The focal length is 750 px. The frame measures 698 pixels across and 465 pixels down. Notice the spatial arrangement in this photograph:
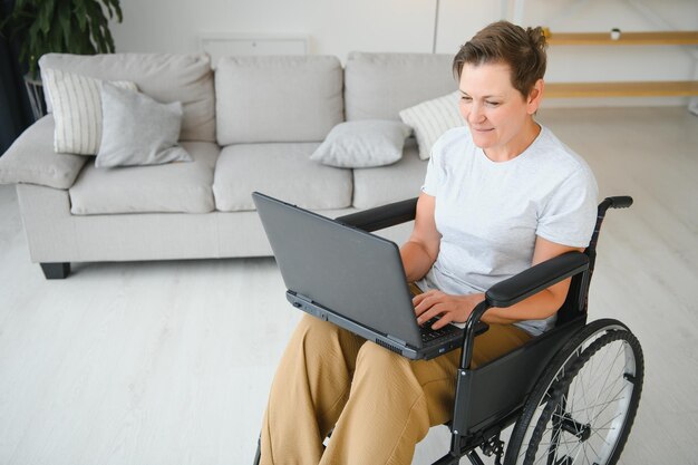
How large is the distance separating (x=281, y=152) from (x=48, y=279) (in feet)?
3.23

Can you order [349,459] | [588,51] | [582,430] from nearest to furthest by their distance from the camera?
[349,459] < [582,430] < [588,51]

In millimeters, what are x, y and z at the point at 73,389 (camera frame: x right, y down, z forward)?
(-790, 450, 2135)

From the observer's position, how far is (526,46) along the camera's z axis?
4.61 ft

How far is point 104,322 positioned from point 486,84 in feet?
5.30

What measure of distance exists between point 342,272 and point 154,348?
1.18m

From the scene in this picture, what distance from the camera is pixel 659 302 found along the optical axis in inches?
102

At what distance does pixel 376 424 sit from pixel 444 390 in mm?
156

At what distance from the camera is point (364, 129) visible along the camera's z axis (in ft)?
8.98

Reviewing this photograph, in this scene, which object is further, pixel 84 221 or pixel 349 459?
pixel 84 221

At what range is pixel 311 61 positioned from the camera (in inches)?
120

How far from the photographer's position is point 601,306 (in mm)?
2574

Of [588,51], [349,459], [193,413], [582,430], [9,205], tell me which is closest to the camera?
[349,459]

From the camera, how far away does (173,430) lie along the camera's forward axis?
1973 mm

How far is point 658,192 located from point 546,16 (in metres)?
1.73

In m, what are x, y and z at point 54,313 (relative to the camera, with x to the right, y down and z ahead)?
(-1.00, 0.28, 2.52)

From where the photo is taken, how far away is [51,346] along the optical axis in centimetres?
234

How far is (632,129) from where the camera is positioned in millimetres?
4488

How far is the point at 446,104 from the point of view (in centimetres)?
286

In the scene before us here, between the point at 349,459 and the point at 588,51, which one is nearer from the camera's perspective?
the point at 349,459

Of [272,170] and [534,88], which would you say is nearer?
[534,88]

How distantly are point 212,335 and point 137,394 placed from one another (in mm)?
354

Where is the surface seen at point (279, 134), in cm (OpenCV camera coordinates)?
(-28, -40, 303)
